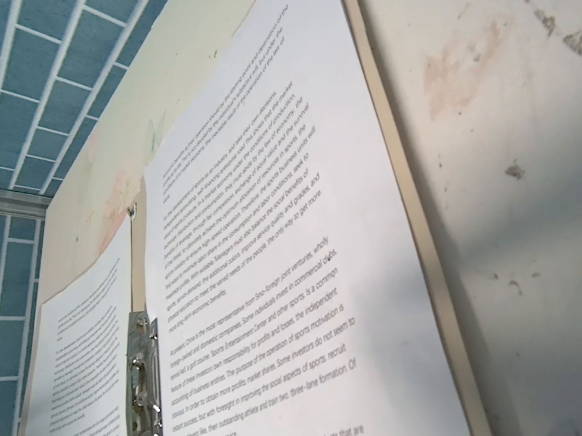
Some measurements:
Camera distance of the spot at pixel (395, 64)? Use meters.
0.143 metres
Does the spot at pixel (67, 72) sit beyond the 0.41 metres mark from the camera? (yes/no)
yes
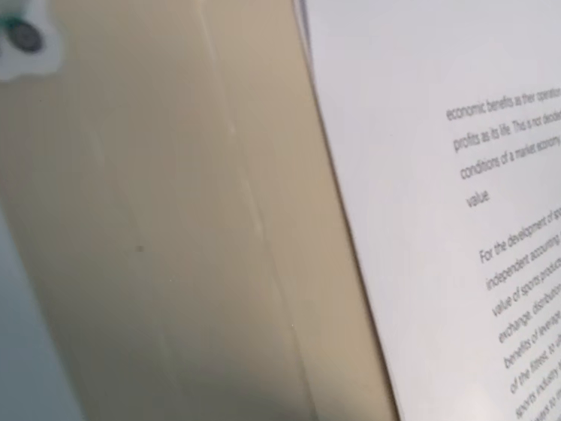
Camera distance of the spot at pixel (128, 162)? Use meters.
0.079 metres
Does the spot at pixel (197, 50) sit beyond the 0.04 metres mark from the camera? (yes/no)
yes
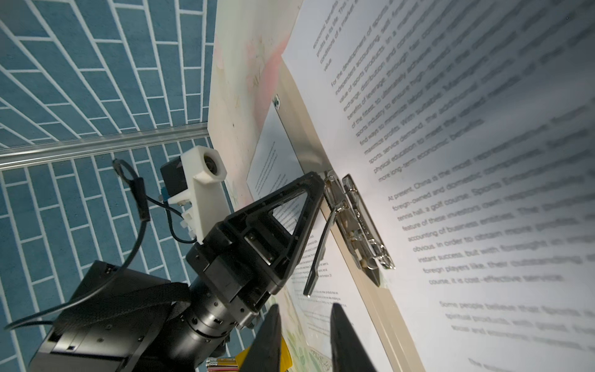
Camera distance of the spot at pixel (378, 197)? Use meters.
0.144 metres
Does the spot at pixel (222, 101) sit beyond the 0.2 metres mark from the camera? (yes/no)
yes
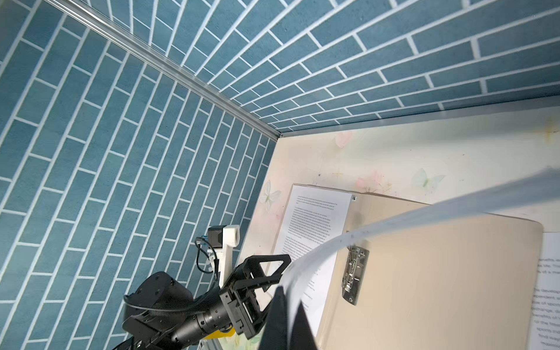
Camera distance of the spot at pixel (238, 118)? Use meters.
0.735 metres
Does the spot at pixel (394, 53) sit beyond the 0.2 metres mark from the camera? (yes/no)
yes
